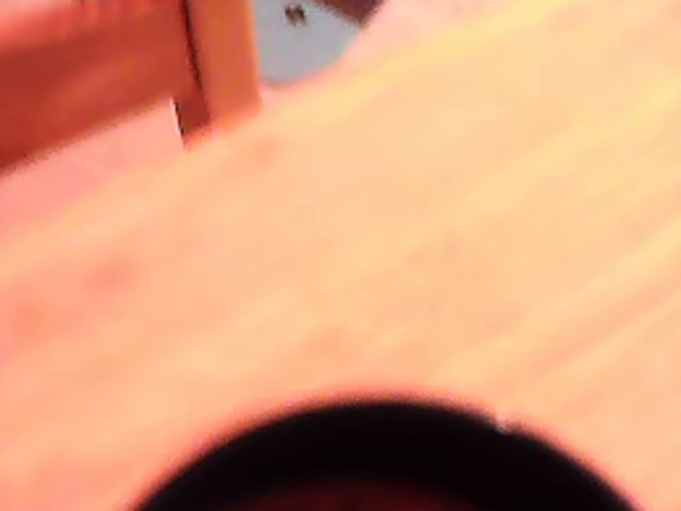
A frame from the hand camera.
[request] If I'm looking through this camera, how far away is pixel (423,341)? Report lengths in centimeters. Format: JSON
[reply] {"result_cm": 27.0}
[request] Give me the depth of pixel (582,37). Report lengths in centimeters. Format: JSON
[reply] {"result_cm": 32.4}
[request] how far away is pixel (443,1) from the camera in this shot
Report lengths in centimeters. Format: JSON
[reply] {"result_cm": 133.3}
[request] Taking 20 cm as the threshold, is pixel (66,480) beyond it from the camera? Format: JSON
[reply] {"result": true}
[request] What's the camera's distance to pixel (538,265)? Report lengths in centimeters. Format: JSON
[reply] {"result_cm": 28.3}
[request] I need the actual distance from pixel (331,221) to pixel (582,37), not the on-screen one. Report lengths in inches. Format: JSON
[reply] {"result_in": 3.6}
